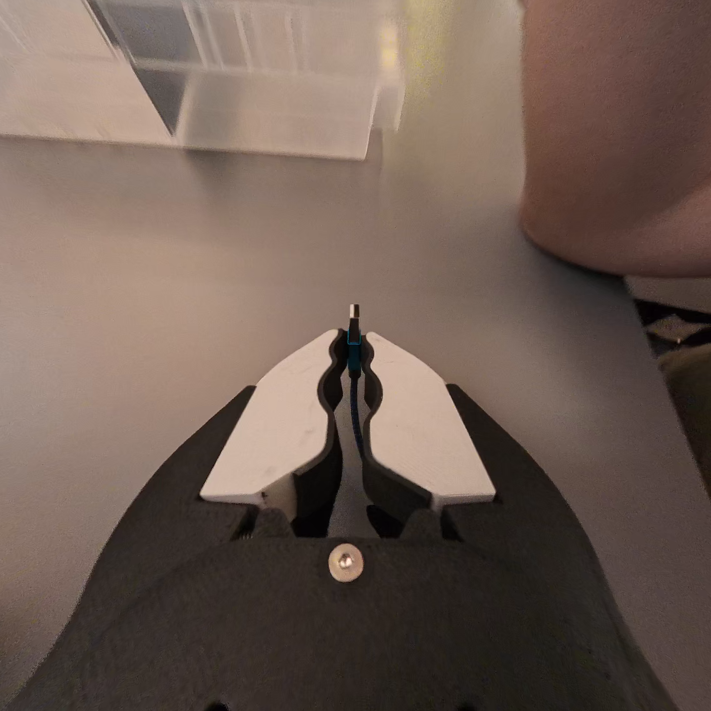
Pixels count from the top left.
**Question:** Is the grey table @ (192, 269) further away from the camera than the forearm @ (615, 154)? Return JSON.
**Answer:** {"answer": true}

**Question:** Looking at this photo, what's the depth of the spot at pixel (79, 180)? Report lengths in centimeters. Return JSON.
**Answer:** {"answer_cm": 20.1}

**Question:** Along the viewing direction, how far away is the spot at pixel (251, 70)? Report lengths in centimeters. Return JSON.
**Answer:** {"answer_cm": 16.2}

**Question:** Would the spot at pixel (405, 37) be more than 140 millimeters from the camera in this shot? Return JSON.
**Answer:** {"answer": true}

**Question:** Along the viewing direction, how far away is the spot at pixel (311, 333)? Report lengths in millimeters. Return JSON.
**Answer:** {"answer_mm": 178}

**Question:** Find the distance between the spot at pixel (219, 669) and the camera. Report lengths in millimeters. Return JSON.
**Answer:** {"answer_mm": 40}

